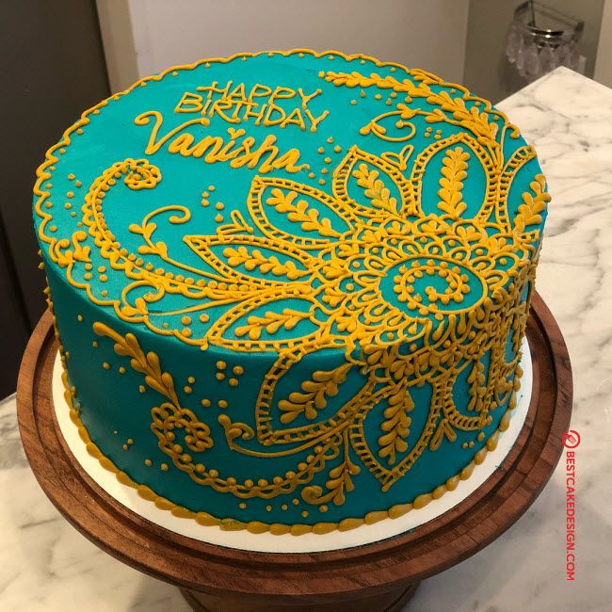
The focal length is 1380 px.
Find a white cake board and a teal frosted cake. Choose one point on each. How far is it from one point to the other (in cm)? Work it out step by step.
White cake board: pixel (290, 541), depth ≈ 68.7 cm
Teal frosted cake: pixel (290, 287), depth ≈ 65.6 cm
Gap across the image ≈ 12.6 cm
Depth gap = 68.7 - 65.6 = 3.1 cm
Total distance = √(gap across the image² + depth gap²) = √(12.6² + 3.1²) = 13.0 cm
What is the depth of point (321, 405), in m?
0.637
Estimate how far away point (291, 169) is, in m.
0.724
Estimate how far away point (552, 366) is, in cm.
78.6
